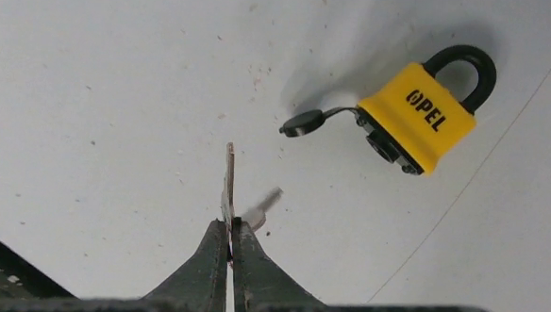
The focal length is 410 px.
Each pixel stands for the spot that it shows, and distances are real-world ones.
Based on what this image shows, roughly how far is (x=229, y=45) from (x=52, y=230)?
0.167 metres

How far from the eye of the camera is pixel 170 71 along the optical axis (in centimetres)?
23.7

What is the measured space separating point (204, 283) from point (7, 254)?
9.75 inches

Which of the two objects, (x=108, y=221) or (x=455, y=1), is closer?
(x=455, y=1)

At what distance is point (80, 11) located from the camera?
0.238 m

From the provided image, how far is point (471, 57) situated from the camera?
21.3 centimetres

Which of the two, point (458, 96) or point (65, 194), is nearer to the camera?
point (458, 96)

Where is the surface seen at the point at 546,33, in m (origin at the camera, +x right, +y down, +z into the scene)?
(0.134, -0.060, 0.220)

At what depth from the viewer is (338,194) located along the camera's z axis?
23.7 centimetres

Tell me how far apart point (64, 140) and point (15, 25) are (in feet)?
0.253

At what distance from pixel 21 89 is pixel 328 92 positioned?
192mm

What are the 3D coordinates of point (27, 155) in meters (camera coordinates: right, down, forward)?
(-0.163, -0.001, 0.250)

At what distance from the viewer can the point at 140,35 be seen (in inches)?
9.31

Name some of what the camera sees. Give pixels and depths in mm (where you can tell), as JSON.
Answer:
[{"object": "padlock", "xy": [419, 111], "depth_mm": 203}, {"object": "small silver key", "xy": [229, 180]}]

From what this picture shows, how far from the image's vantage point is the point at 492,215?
23.2cm

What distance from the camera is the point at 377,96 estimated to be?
0.208 metres

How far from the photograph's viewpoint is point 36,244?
256mm
